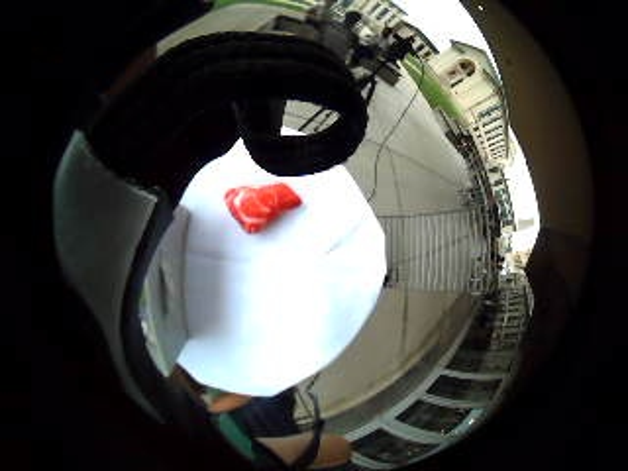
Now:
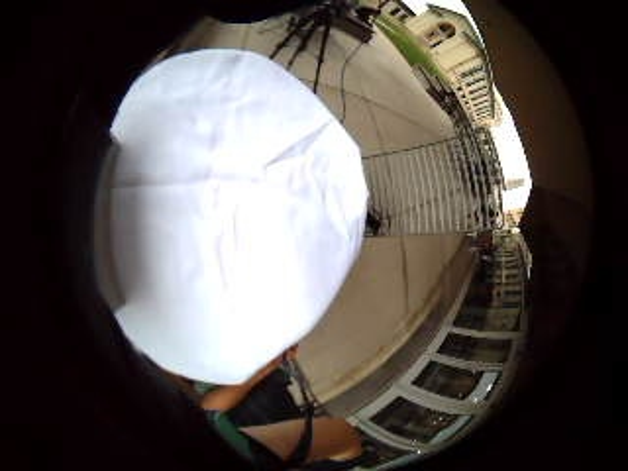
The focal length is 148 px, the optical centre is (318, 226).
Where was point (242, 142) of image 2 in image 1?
[303, 236]
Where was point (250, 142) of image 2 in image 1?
[309, 237]
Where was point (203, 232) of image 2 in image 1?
[273, 301]
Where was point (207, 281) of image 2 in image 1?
[271, 331]
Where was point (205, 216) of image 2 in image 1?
[276, 291]
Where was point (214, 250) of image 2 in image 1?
[280, 312]
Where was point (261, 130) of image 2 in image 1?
[317, 226]
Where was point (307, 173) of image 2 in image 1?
[344, 260]
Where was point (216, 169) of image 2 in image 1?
[285, 258]
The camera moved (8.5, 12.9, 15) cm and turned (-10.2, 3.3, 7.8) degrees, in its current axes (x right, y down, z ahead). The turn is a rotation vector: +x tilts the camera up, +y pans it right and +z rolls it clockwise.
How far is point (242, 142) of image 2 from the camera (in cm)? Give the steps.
Match in image 1: (303, 236)
Lens distortion: too large to triangulate
Estimated depth ≈ 24.3 cm
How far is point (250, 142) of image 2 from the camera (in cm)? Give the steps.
Match in image 1: (309, 237)
Lens distortion: too large to triangulate
Estimated depth ≈ 25.1 cm
